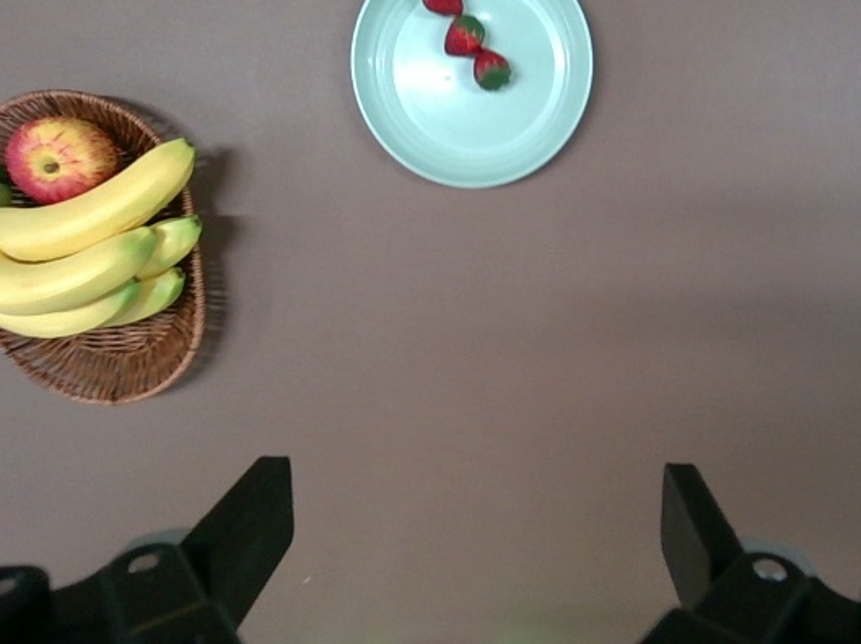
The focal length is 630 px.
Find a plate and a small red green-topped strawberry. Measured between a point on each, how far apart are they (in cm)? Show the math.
Plate: pixel (464, 135), depth ≈ 54.7 cm
Small red green-topped strawberry: pixel (492, 70), depth ≈ 50.9 cm
Gap in the image plane ≈ 5.2 cm
Depth gap = 54.7 − 50.9 = 3.8 cm
Total distance = √(gap in the image plane² + depth gap²) = √(5.2² + 3.8²) = 6.4 cm
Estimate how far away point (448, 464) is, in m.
0.62
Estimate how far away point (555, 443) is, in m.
0.61
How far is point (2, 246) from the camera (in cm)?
49.2
